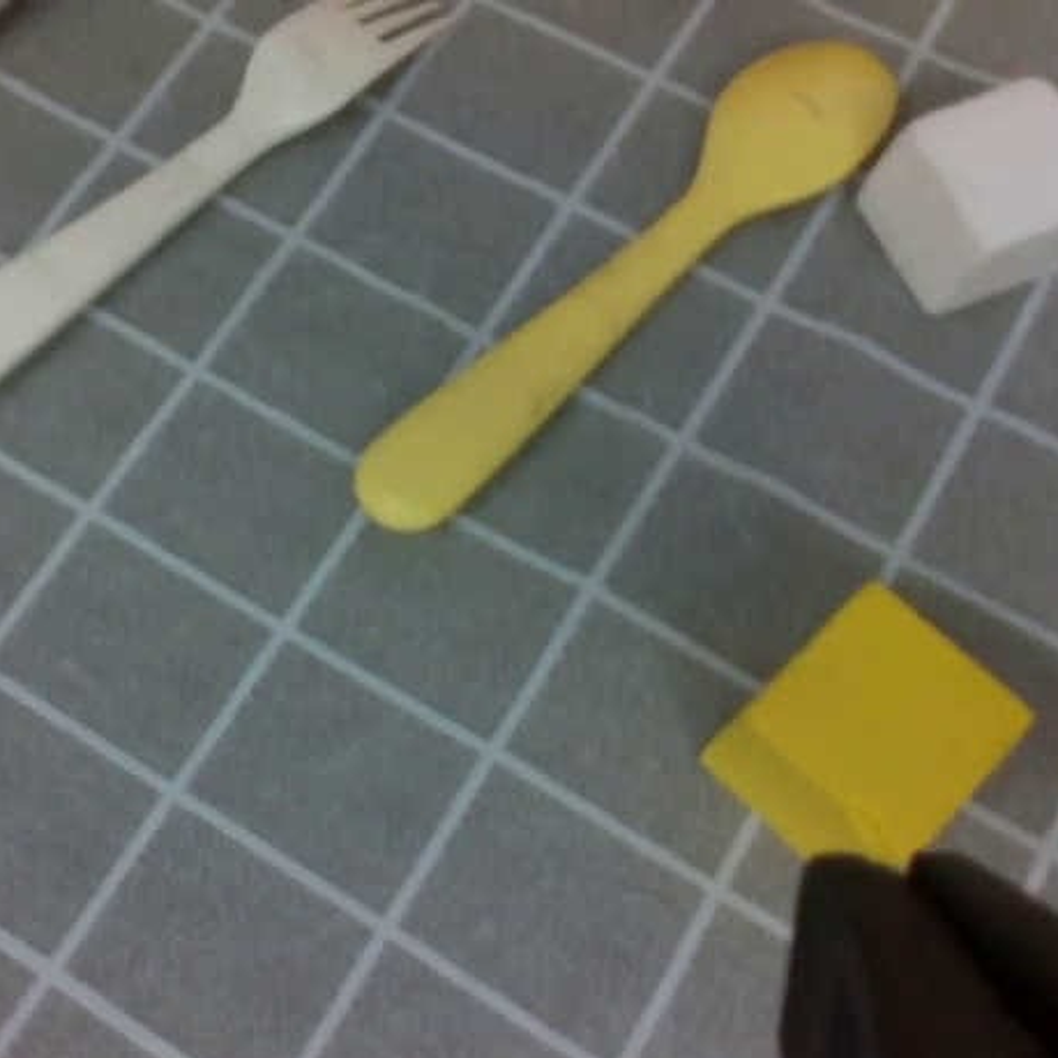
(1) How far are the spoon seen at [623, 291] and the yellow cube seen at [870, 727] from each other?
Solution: 11.0 cm
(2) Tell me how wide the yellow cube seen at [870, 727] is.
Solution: 4.7 cm
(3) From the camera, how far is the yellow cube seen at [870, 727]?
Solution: 23.4 cm
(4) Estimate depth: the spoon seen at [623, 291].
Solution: 29.7 cm
